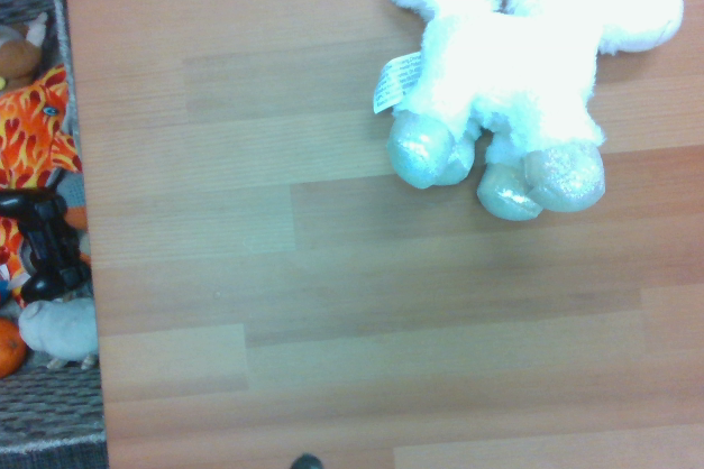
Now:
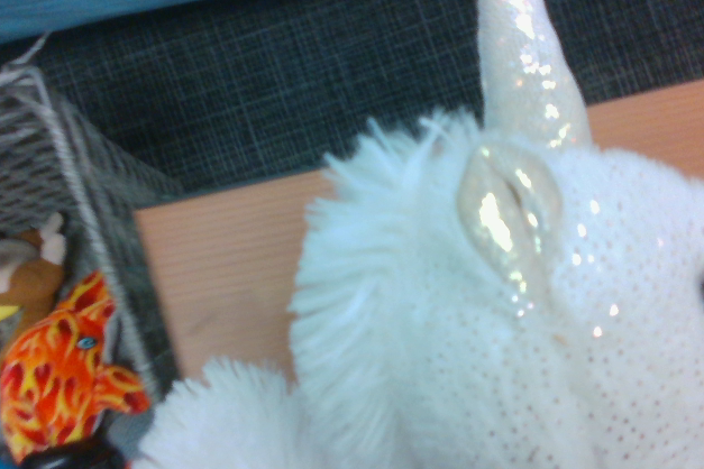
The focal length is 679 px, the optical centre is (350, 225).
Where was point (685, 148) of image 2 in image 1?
out of view
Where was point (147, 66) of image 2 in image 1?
out of view
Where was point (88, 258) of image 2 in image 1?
[59, 55]
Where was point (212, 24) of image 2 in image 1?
out of view
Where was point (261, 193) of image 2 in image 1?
out of view
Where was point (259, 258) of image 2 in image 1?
out of view
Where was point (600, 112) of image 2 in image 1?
out of view
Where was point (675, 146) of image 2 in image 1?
out of view
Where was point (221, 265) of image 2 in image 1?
out of view
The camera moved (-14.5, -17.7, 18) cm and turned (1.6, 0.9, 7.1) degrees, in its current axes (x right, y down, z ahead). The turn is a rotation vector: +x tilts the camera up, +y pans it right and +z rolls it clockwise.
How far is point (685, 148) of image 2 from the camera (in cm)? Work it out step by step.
Match in image 1: out of view, so can't triangulate
Depth: about 25.5 cm
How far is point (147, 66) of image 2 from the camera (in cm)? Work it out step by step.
Match in image 1: out of view, so can't triangulate
Depth: about 58.7 cm
